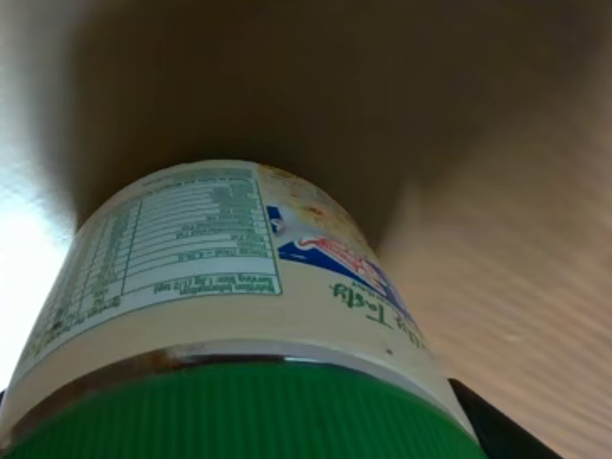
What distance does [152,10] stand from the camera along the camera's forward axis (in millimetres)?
97

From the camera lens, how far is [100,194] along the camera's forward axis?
108mm

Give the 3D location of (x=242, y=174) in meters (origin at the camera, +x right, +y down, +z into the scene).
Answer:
(-0.012, -0.010, 0.100)

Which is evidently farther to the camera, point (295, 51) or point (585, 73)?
point (585, 73)

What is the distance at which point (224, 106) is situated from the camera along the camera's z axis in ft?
0.355

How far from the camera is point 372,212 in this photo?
0.128 meters

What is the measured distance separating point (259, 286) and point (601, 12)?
100 millimetres

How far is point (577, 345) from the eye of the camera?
0.165 m

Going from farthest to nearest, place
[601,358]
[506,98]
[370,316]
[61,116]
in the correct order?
1. [601,358]
2. [506,98]
3. [61,116]
4. [370,316]

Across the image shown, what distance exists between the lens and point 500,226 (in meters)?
0.140

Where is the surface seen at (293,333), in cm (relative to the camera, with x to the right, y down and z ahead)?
(-0.2, 1.2, 6.4)

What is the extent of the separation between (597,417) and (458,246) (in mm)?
85

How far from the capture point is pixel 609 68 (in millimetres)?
129

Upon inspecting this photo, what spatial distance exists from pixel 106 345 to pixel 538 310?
12.6 centimetres

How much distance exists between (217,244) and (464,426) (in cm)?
3.9

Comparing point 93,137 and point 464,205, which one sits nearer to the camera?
point 93,137

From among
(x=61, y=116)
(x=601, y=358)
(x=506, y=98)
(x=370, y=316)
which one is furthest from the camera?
(x=601, y=358)

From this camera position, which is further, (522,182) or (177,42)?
(522,182)

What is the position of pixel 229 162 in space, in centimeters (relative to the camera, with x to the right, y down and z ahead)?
(-1.5, -1.3, 10.6)

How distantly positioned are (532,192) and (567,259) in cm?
2.4

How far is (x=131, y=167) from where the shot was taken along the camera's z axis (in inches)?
4.25

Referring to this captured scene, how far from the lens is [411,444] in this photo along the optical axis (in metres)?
0.058

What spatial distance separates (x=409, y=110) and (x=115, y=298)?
0.077 m
